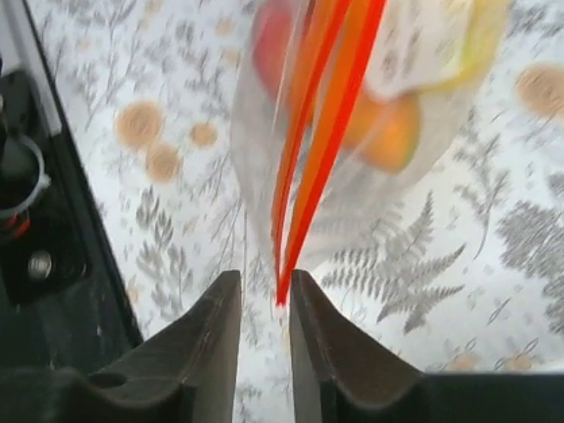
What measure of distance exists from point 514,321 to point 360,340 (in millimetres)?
290

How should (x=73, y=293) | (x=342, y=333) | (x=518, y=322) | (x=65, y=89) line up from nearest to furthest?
(x=342, y=333), (x=518, y=322), (x=73, y=293), (x=65, y=89)

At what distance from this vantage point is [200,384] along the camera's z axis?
0.08m

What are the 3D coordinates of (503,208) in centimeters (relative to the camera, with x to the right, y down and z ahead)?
(15.0, -0.2, 36.1)

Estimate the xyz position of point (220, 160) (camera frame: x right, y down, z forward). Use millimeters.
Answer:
(-47, -38, 403)

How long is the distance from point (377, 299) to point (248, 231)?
103mm

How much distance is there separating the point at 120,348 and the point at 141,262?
65 millimetres

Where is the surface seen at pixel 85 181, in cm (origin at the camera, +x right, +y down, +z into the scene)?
(-16.0, -2.5, 42.7)

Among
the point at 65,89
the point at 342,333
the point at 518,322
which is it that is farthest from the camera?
the point at 65,89

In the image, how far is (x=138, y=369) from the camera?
3.06 inches

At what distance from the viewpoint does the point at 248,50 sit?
16.35 inches

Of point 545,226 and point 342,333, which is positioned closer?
point 342,333

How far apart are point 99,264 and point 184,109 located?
0.14 metres

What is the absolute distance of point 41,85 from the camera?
17.77 inches

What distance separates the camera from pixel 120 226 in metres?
0.41

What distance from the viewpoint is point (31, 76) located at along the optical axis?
17.83 inches

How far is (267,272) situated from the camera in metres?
0.38

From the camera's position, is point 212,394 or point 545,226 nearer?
point 212,394

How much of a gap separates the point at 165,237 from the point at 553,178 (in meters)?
0.28

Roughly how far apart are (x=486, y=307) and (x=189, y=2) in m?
0.33

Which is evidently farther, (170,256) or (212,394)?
(170,256)

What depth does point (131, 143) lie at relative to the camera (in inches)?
16.53

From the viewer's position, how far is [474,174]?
370 mm
